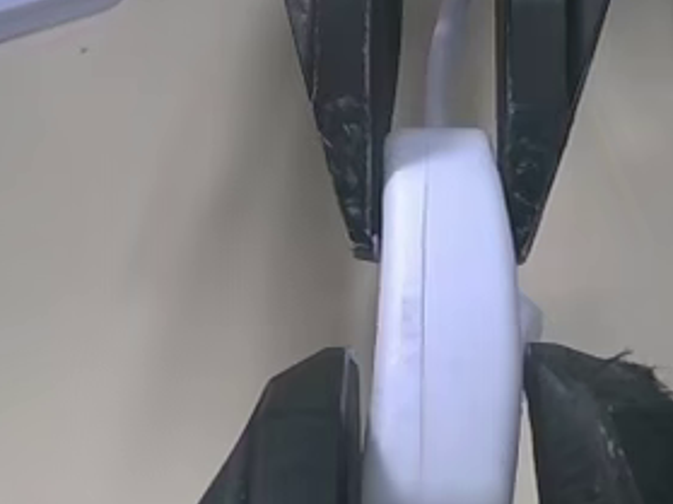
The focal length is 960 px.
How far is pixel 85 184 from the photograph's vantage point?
0.255 m

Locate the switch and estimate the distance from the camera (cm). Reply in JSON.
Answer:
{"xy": [442, 324], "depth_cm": 9.1}

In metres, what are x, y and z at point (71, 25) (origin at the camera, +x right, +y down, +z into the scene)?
(-0.085, -0.073, 0.313)

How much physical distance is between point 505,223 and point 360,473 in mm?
33

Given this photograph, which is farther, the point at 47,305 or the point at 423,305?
the point at 47,305

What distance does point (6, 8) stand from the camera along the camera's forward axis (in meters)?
0.305

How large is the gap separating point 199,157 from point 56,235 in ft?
0.138

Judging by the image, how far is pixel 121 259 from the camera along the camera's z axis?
23.3 cm

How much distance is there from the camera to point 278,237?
0.231 metres

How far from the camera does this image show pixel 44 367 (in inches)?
8.42

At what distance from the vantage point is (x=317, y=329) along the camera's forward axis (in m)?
0.210

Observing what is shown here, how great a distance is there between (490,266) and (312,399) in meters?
0.026

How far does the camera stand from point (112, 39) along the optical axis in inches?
11.97

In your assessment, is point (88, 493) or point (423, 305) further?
point (88, 493)

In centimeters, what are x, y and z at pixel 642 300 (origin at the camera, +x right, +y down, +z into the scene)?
(6.6, 1.0, 20.3)

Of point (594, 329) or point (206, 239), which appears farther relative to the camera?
point (206, 239)

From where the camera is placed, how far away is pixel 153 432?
198 millimetres

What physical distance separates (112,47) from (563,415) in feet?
0.820
